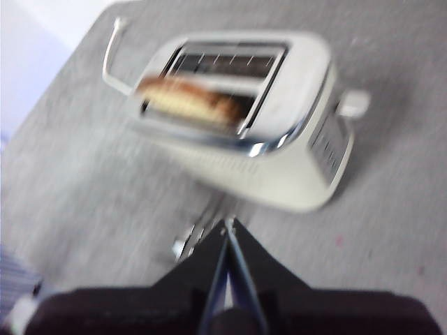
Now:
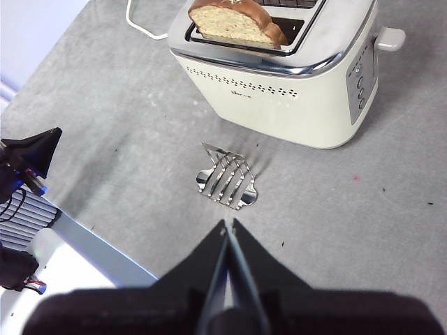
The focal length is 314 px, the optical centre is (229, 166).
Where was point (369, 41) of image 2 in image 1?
[331, 107]
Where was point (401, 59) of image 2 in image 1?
[376, 107]
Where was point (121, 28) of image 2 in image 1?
[99, 84]
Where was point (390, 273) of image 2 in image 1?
out of view
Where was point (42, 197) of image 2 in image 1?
[21, 265]
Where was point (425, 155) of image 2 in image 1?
[411, 215]
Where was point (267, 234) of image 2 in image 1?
hidden
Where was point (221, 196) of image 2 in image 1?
hidden
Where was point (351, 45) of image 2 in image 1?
[308, 118]
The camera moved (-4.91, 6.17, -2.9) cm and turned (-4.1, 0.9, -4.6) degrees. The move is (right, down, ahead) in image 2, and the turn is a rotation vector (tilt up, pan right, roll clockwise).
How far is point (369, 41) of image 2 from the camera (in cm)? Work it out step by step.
Same point in image 1: (331, 107)
Lens distortion: small
Without the rotation = (331, 107) rotated by (4.1, -0.9, 4.6) degrees = (332, 92)
Shift in y = 92 - 41 = 51 px
Pixels from centre = 92 - 166 = -74 px
Depth = (focal length * move down - pixels from centre * move ahead) / shift = (314 * 6.17 - (-74) * (-2.9)) / 51 = (1937.38 - 214.6) / 51 = 1722.78 / 51 = 33.8 cm
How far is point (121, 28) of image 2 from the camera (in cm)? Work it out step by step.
Same point in image 1: (99, 84)
Lens distortion: small
Without the rotation = (99, 84) rotated by (4.1, -0.9, 4.6) degrees = (98, 48)
Shift in x = 98 - 121 = -23 px
Pixels from centre = 98 - 229 = -131 px
Depth = (focal length * move right - pixels from centre * move ahead) / shift = (314 * (-4.91) - (-131) * (-2.9)) / (-23) = (-1541.74 - 379.9) / (-23) = -1921.64 / (-23) = 83.5 cm
